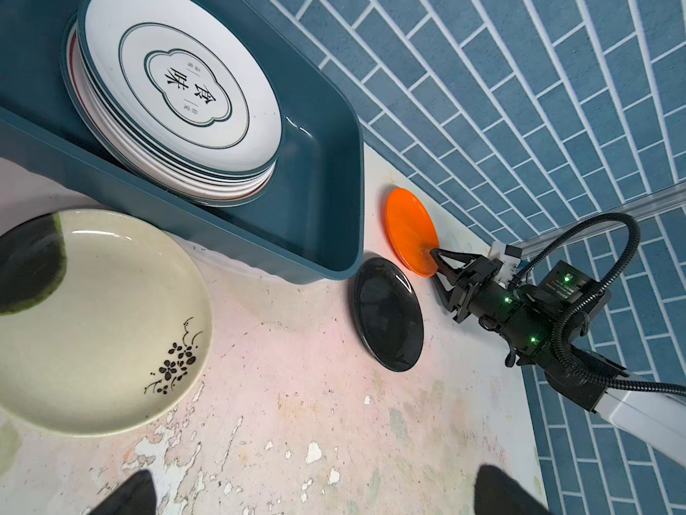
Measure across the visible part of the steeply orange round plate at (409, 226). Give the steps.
True size ≈ 15.2 cm
Edges: (392, 192), (431, 276)
Apparent size = √((431 - 392)² + (276 - 192)²) = 93 px
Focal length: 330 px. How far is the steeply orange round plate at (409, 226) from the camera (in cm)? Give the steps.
Depth = focal length · true size / apparent size = 330 · 15.2 / 93 = 53.9 cm
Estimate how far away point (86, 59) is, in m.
0.233
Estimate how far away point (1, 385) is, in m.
0.194
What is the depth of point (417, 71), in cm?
48.4
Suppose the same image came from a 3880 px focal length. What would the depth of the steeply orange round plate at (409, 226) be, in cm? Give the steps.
Depth = focal length · true size / apparent size = 3880 · 15.2 / 93 = 634.2 cm
